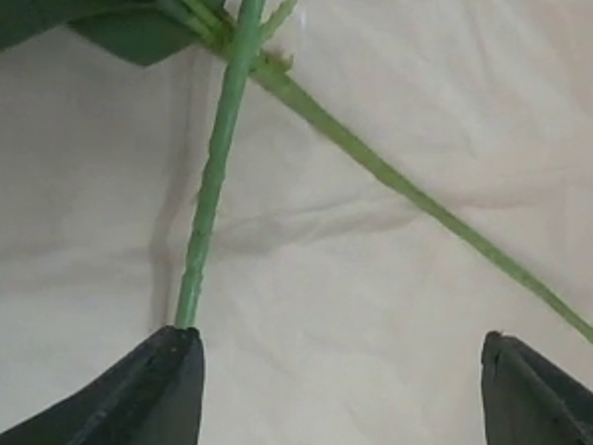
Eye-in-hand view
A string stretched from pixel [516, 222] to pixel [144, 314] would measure 5.1 inches.
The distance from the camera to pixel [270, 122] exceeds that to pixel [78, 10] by 1.7 inches.
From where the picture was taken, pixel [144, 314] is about 7.4 inches away.
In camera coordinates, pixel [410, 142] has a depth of 8.6 inches.
